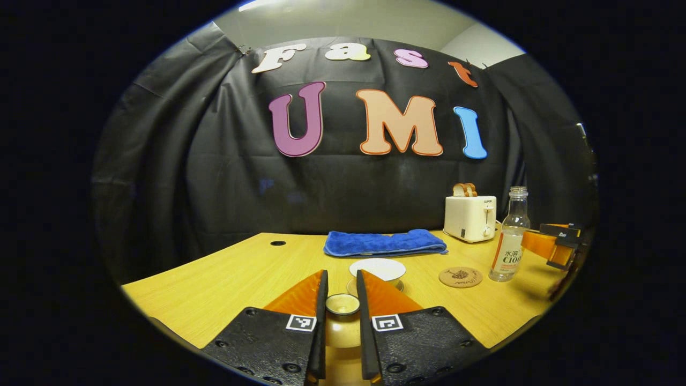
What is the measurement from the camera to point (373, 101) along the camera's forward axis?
1.795ft

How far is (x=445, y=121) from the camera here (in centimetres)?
57.3

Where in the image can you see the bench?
(214, 290)

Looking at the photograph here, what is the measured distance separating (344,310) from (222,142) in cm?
75.5

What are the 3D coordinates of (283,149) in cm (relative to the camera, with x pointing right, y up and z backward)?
(-24.1, 20.3, -60.3)

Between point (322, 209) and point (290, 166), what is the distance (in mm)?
217

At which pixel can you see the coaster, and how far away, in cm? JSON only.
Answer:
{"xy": [461, 277], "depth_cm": 23.9}

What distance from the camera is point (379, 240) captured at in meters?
0.463

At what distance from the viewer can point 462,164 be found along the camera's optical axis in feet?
1.929

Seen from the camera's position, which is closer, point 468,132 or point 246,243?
point 246,243

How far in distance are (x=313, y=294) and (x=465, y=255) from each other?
0.419 meters

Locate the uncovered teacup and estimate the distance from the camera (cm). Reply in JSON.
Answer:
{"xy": [378, 269], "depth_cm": 23.3}

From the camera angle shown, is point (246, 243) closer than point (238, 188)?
Yes

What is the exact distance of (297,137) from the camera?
573 mm

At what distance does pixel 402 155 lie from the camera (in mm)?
589

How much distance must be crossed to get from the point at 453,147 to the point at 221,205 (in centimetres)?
96.9

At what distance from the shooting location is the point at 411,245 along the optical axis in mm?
397

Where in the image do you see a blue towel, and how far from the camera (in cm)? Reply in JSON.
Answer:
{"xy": [384, 242], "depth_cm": 42.7}

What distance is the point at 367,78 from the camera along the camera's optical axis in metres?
0.559

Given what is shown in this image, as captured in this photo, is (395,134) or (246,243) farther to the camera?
(395,134)

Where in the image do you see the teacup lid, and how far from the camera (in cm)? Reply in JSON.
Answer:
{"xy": [343, 305], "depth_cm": 9.6}

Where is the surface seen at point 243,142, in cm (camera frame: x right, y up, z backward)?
(-42.6, 25.0, -58.7)
